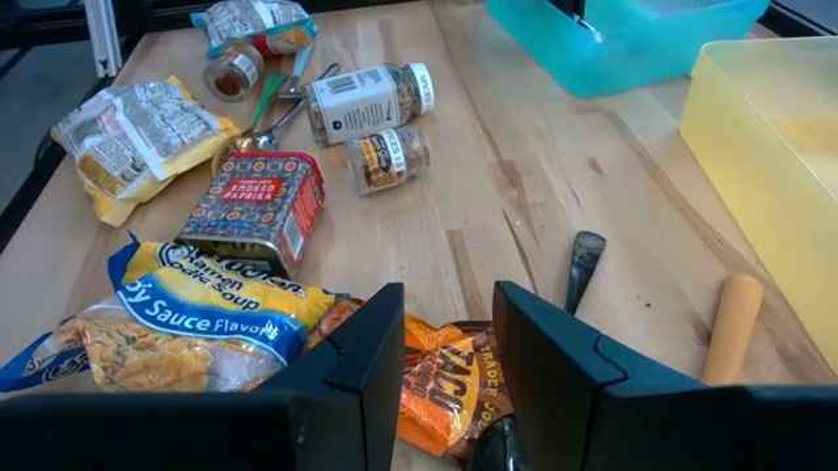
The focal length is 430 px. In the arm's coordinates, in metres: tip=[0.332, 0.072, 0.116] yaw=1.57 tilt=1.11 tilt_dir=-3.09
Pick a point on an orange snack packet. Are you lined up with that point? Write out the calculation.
Orange snack packet: at (455, 397)
Going straight down, the gripper lands at: (469, 447)
Gap right in the image ≈ -0.005 m
Gap up in the image ≈ 0.023 m
Image right, in the arm's axes = (cos(yaw), sin(yaw)) = (cos(1.57), sin(1.57)) = (0.001, 1.000)
Image up, in the arm's axes = (-sin(yaw), cos(yaw)) = (-1.000, 0.001)
Move = gap right × image right + gap up × image up = -0.005 × (0.001, 1.000) + 0.023 × (-1.000, 0.001) = (-0.023, -0.005) m
Goal = tip + move = (0.332, 0.072) + (-0.023, -0.005) = (0.309, 0.067) m
Distance to move = √((-0.023)² + (-0.005)²) = 0.024 m
Lined up (within 0.02 m)? 0.024 ≥ 0.02, so no
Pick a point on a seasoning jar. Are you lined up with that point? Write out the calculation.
Seasoning jar: at (362, 102)
Going straight down, the gripper lands at: (469, 447)
Gap right in the image ≈ -0.064 m
Gap up in the image ≈ 0.253 m
Image right, in the arm's axes = (cos(yaw), sin(yaw)) = (cos(1.57), sin(1.57)) = (0.001, 1.000)
Image up, in the arm's axes = (-sin(yaw), cos(yaw)) = (-1.000, 0.001)
Move = gap right × image right + gap up × image up = -0.064 × (0.001, 1.000) + 0.253 × (-1.000, 0.001) = (-0.253, -0.064) m
Goal = tip + move = (0.332, 0.072) + (-0.253, -0.064) = (0.079, 0.008) m
Distance to move = √((-0.253)² + (-0.064)²) = 0.261 m
Lined up (within 0.02 m)? 0.261 ≥ 0.02, so no
